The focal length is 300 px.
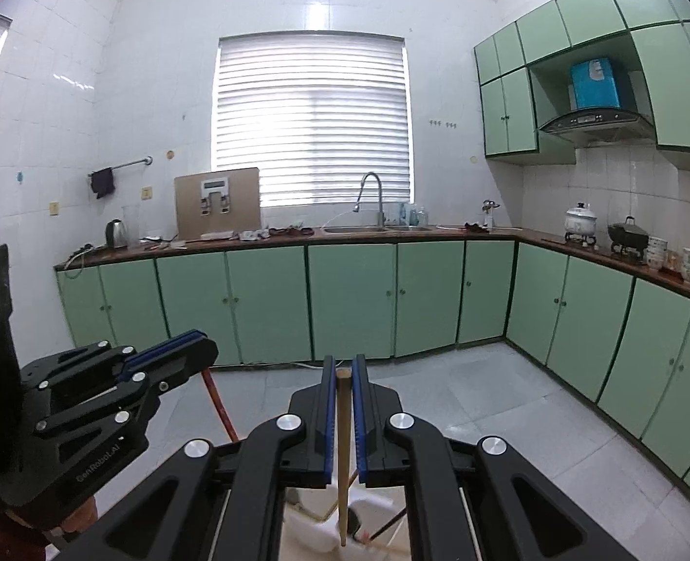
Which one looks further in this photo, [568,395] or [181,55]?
[181,55]

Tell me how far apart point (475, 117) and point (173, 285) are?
2.52 meters

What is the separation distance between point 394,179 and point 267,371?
5.176 feet

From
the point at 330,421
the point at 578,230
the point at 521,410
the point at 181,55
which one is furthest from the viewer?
the point at 181,55

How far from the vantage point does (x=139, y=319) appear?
1.49 meters

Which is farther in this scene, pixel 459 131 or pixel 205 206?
pixel 459 131

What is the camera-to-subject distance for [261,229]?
1640 millimetres

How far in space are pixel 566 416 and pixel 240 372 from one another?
186.6 cm

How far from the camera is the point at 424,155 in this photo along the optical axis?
6.788 ft

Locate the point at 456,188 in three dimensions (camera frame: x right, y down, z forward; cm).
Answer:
(88.3, -72.7, 217.0)

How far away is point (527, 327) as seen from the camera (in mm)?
1697

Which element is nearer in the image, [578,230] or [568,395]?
[568,395]

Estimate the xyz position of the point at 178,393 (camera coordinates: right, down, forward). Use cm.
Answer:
(-93.5, 63.3, 140.9)

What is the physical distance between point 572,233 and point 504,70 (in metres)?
1.32

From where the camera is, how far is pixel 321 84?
182.1 cm

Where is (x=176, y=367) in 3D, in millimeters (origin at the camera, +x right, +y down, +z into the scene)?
(-80, 41, 121)

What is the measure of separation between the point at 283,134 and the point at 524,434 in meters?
2.29

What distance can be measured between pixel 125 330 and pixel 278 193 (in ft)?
4.55

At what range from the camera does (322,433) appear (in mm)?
73

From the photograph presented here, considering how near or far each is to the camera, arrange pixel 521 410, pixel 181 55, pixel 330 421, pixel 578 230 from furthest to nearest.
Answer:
pixel 181 55
pixel 578 230
pixel 521 410
pixel 330 421

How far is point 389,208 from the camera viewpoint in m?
2.14

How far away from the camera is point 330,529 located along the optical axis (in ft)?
0.86

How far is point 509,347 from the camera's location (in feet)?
6.11
